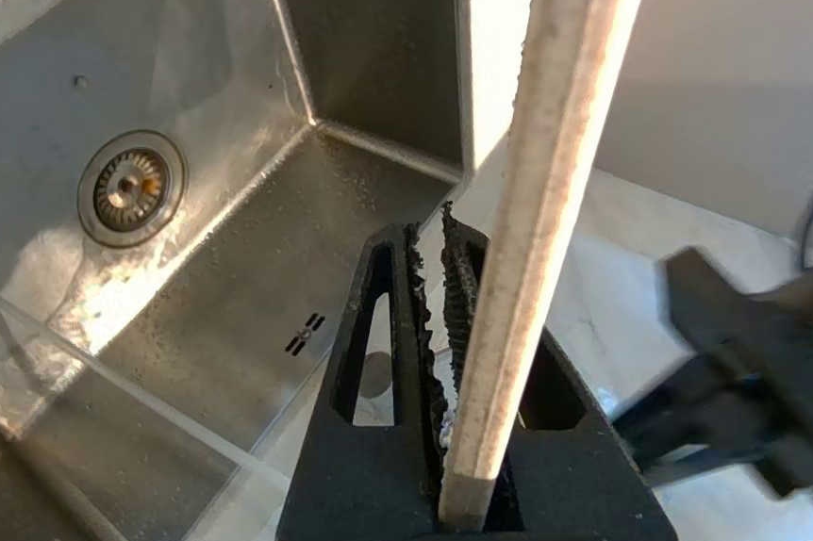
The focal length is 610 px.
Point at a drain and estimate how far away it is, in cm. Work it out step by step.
Location: (130, 187)
Endpoints: (87, 232), (173, 146)
Size in pixels = √((173 − 87)² + (232 − 146)²) = 122 px
True size ≈ 11.3 cm
Depth = focal length × true size / size in pixels = 610 × 11.3 / 122 = 56.5 cm
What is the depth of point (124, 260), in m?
0.591
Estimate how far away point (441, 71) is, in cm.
58.1
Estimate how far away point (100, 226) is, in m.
0.554
